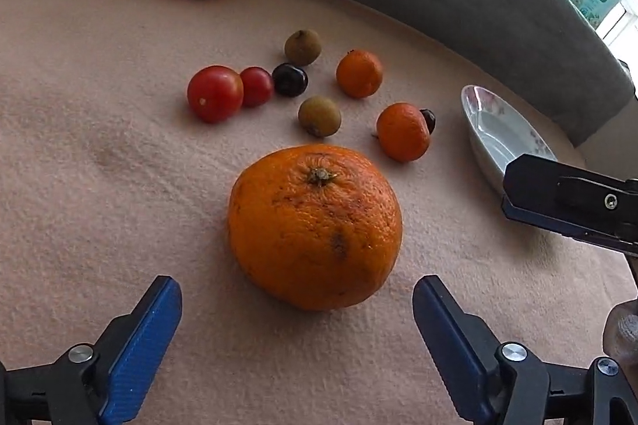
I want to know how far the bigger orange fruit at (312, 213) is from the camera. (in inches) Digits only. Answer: 4.8
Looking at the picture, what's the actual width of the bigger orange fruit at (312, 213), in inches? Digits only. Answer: 2.6
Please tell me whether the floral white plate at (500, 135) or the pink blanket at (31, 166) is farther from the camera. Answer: floral white plate
